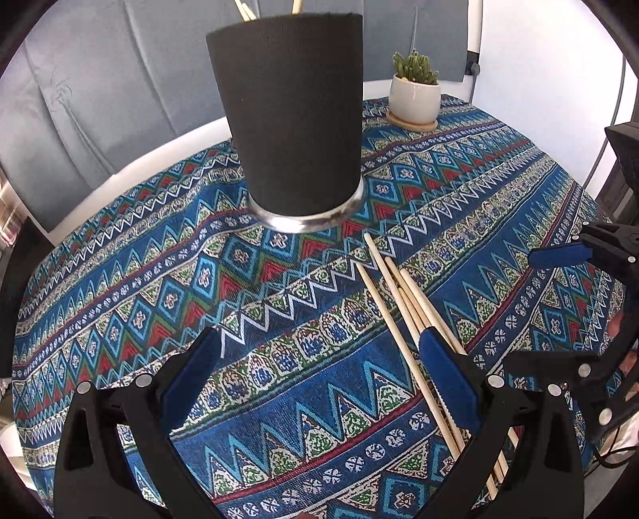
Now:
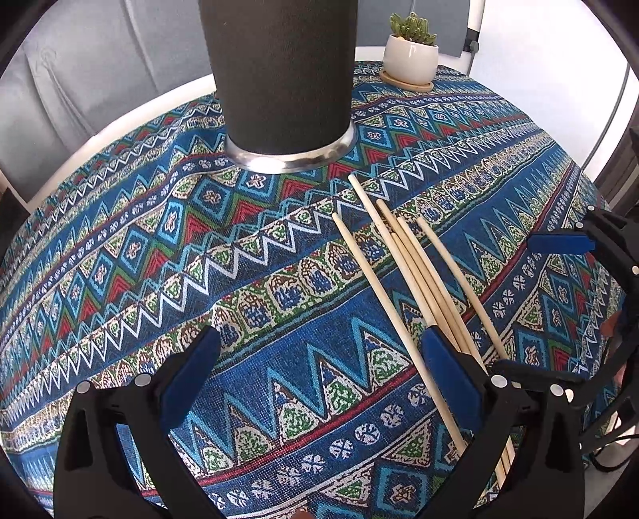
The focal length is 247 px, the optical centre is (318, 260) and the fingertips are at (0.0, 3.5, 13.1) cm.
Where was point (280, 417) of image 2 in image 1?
[306, 440]
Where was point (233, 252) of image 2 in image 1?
[263, 308]
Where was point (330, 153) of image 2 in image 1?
[344, 209]
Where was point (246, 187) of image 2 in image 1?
[270, 246]
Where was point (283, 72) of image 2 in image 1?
[296, 138]
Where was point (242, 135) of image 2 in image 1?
[263, 197]
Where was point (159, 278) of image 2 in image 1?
[198, 328]
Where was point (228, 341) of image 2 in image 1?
[263, 381]
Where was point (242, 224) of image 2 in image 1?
[269, 282]
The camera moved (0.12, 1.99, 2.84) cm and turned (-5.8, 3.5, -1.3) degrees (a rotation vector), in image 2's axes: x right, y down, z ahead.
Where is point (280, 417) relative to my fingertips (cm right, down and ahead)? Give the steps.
Match in image 1: (306, 440)
Lens distortion: too large to triangulate
Depth: about 9.6 cm
Right of the camera: about -1.8 cm
Down from the camera: about 7.3 cm
Offset = (right, down, depth) - fingertips = (-1.8, 7.3, 9.6) - (0.0, 3.5, 13.1) = (-1.8, 3.8, -3.5) cm
Would the fingertips close on that exact spot? no
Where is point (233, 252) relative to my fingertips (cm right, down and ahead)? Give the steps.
Match in image 1: (263, 308)
Lens distortion: too large to triangulate
Depth: about 13.7 cm
Right of the camera: about -4.9 cm
Down from the camera: about -0.5 cm
Offset = (right, down, depth) - fingertips = (-4.9, -0.5, 13.7) - (0.0, 3.5, 13.1) = (-4.9, -4.0, 0.6) cm
Would the fingertips close on that exact spot? no
